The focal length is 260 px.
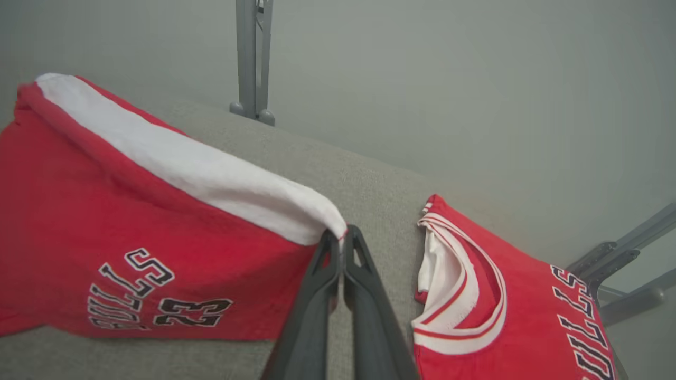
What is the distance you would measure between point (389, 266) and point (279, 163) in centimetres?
17.1

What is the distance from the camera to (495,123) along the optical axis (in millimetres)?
549

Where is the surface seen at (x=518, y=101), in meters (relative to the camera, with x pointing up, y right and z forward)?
(0.220, 0.362, 0.512)

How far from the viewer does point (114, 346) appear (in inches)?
5.77

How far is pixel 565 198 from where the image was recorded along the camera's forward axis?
616 mm

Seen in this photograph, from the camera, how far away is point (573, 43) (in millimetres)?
431

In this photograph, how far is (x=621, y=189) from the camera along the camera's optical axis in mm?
564

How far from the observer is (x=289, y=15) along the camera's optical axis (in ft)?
1.674

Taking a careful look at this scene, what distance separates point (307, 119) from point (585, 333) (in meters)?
0.622

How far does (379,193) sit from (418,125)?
351 mm

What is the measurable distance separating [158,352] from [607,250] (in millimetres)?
948

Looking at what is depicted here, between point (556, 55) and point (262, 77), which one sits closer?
point (556, 55)

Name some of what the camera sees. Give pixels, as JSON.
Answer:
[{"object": "shorts", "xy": [132, 211]}]

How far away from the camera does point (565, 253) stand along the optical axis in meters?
0.722

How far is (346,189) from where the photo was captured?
0.986ft

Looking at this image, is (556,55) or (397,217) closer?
(397,217)

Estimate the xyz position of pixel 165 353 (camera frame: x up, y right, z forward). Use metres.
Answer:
(-0.085, -0.102, 0.150)

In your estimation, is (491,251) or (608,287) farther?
(608,287)
